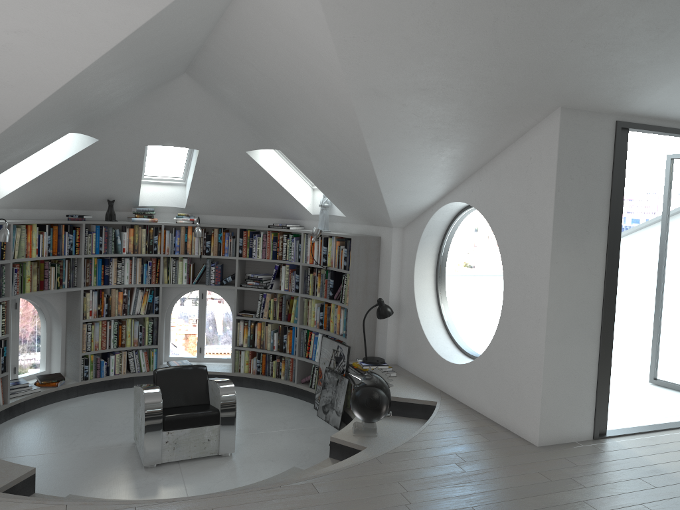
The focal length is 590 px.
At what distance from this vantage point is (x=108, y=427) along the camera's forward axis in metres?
6.00

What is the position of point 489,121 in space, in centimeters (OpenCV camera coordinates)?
(108, -84, 425)

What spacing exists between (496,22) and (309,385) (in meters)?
5.11

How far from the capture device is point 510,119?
425 cm

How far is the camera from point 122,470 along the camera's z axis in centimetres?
509

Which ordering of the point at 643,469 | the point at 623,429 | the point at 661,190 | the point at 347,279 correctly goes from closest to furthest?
the point at 643,469, the point at 623,429, the point at 347,279, the point at 661,190

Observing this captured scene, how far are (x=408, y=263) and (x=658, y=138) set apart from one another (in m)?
15.2

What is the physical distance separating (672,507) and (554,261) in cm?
166

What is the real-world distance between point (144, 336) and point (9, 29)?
508 cm

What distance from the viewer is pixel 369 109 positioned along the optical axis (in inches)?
155

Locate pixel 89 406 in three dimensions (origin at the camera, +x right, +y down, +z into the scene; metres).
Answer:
(-2.79, 1.89, 6.57)

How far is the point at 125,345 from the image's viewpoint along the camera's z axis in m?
7.26

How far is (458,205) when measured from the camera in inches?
220

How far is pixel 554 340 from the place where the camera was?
428cm

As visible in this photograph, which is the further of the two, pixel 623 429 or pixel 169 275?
pixel 169 275

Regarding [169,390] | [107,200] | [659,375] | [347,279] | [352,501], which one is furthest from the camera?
[659,375]

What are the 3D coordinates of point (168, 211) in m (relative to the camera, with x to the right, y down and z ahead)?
(-2.23, -0.33, 7.63)

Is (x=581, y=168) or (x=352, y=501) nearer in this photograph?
(x=352, y=501)

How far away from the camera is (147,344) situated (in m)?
7.39

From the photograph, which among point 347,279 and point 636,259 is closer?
point 347,279

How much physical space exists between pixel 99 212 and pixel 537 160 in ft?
17.4

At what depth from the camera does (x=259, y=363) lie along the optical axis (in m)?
7.50

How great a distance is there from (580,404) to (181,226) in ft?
17.3
